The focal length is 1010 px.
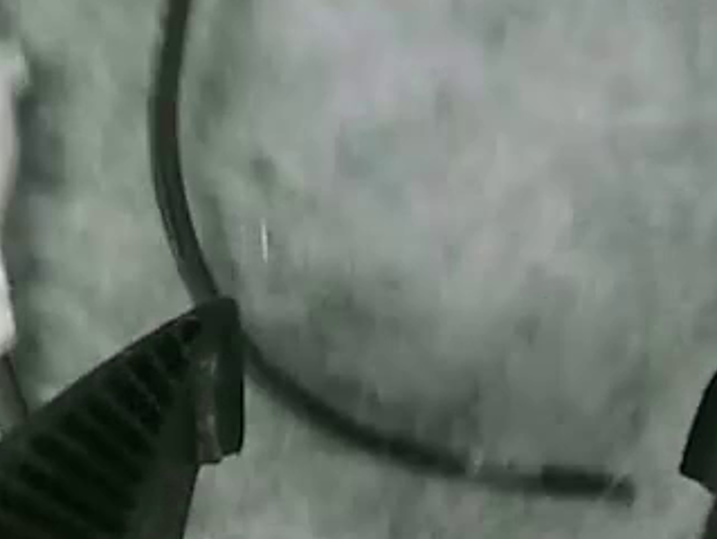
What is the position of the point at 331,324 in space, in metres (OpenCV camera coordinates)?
(-0.004, 0.008, 0.146)

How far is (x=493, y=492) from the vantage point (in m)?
0.164

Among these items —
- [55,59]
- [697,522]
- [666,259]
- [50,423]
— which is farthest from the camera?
[697,522]

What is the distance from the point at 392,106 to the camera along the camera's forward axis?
0.425 feet

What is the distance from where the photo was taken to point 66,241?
136mm

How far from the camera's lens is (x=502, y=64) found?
0.128 meters

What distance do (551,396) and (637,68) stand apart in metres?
0.052

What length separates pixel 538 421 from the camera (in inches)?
6.19

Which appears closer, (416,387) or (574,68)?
(574,68)

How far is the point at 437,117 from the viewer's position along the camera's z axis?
0.429 ft

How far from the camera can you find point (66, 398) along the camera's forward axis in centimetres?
10.4

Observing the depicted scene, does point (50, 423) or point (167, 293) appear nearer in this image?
point (50, 423)

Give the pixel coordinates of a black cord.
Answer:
(167,129)

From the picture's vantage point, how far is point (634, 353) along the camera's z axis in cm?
15.2

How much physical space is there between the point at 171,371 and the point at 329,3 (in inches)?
1.90

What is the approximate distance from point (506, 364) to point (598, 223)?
0.085 ft

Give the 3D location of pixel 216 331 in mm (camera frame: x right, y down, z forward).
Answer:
(-17, 7, 119)

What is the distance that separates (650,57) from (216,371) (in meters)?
0.067
